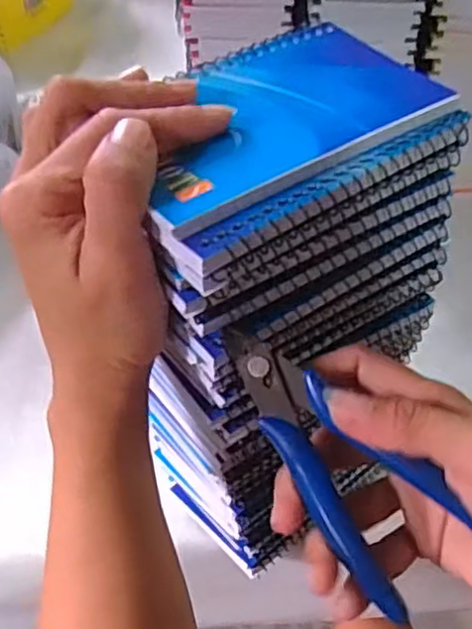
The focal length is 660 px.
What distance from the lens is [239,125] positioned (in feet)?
0.84

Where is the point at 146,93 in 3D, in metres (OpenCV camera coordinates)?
(-0.030, -0.078, 0.255)

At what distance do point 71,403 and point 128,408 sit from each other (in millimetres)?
20

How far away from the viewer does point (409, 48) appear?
21.19 inches

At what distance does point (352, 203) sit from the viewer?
23.9 centimetres

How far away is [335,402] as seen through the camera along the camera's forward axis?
8.79 inches

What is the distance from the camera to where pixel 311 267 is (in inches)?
9.95

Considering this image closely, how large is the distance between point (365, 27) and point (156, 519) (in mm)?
423

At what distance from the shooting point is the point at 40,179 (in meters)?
0.23

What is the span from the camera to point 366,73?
276 millimetres

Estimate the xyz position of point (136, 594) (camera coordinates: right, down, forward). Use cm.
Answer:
(-3.7, 10.6, 24.5)

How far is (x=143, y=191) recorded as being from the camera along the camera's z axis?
223 mm

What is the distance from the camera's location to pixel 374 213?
0.25 meters

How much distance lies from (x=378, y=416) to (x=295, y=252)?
67 mm

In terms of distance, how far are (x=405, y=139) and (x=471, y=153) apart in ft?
1.37

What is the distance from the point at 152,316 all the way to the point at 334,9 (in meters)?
0.38

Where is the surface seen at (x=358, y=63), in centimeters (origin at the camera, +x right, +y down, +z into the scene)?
(5.2, -10.3, 28.2)
